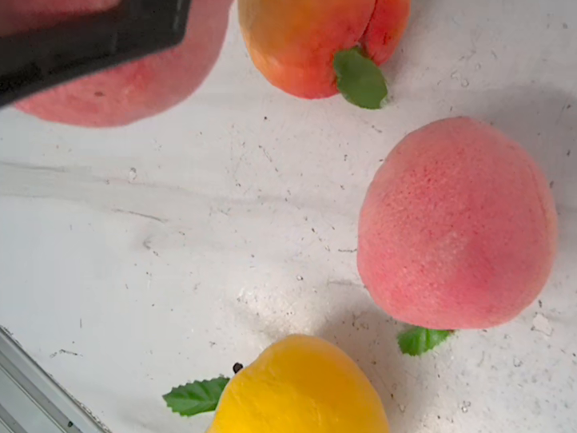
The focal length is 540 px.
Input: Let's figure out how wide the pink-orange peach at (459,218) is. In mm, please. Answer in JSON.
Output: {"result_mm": 66}
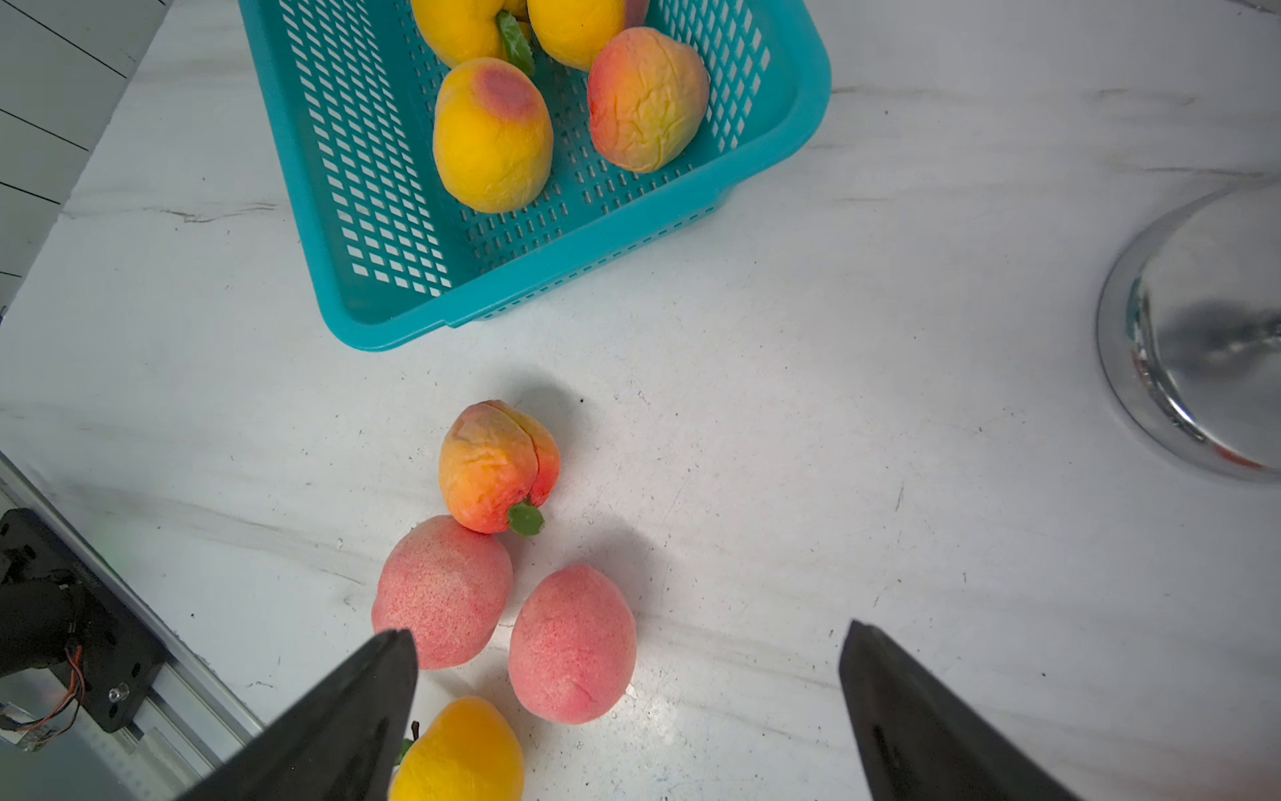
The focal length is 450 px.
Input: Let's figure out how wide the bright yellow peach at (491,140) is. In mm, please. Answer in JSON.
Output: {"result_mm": 69}
